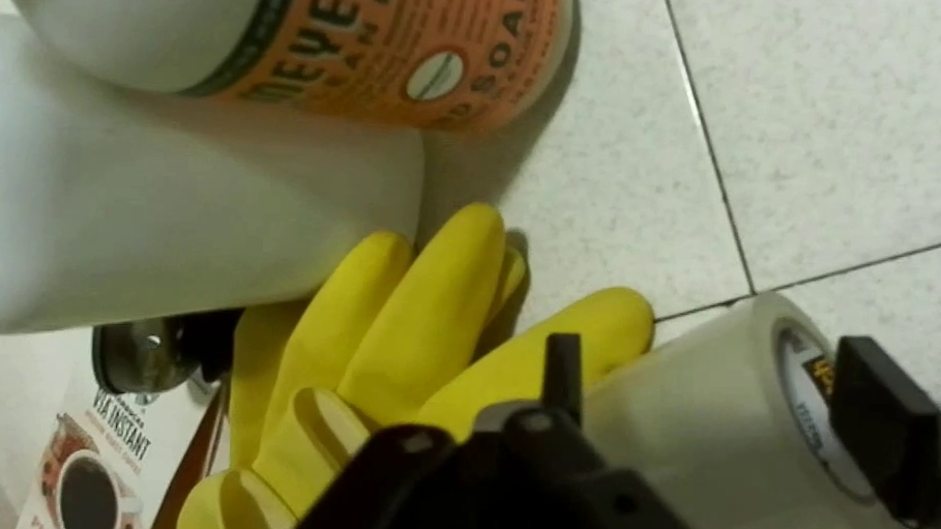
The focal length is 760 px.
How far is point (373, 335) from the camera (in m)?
0.211
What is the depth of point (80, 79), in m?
0.152
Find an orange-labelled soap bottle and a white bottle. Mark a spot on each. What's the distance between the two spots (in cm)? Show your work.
Orange-labelled soap bottle: at (385, 17), depth ≈ 15.5 cm
White bottle: at (138, 194), depth ≈ 16.5 cm
Gap in the image plane ≈ 6.6 cm
Depth gap = 16.5 - 15.5 = 1.0 cm
Distance = √(gap in the image plane² + depth gap²) = √(6.6² + 1.0²) = 6.7 cm
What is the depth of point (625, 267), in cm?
21.8
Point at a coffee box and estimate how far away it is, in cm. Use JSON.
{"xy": [89, 502], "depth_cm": 34.1}
